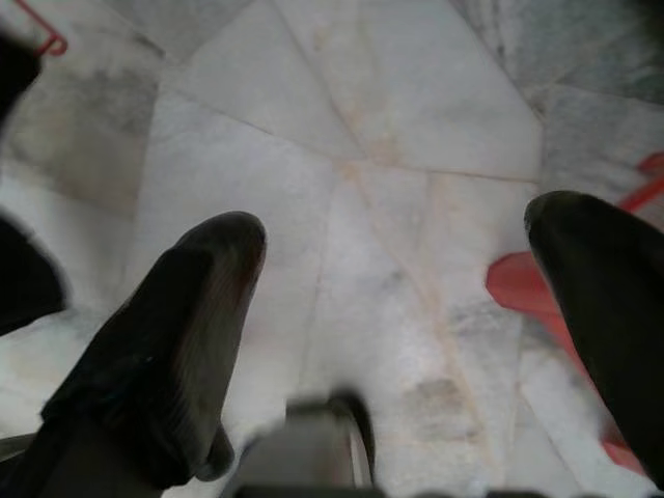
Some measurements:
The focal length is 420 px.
Depth of the surface at x=432, y=49 from the viewer?
A. 0.653 m
B. 1.142 m
A
What is the depth value of the surface at x=454, y=341?
A. 0.631 m
B. 0.406 m
C. 0.168 m
D. 0.261 m
A
Tell me how far it is between the surface at x=182, y=57 and the surface at x=454, y=341.
A. 0.631 m
B. 0.950 m
C. 1.431 m
A
distance from camera to the surface at x=182, y=57?
A. 0.684 m
B. 2.898 m
C. 1.791 m
D. 1.107 m
A
For this image, determine the depth of the surface at x=408, y=105.
A. 0.318 m
B. 0.156 m
C. 0.077 m
D. 0.650 m
D
From this vantage point, how far off is the surface at x=469, y=473?
A. 0.597 m
B. 0.378 m
C. 0.944 m
A
What's the length of the vector from the surface at x=408, y=105 to the surface at x=432, y=49?
A. 0.048 m
B. 0.399 m
C. 0.197 m
D. 0.097 m
D
